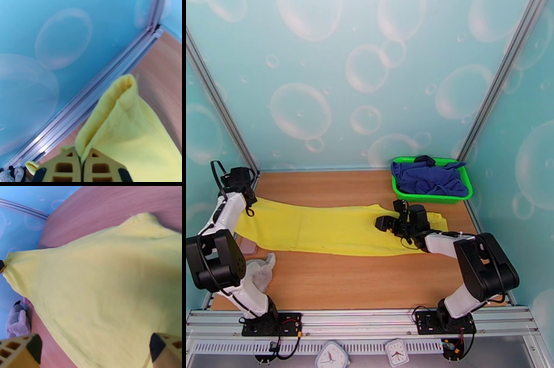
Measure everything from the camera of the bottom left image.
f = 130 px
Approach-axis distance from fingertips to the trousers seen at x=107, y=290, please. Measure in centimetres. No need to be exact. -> Around 9 centimetres.
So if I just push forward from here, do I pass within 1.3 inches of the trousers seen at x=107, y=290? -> Yes.
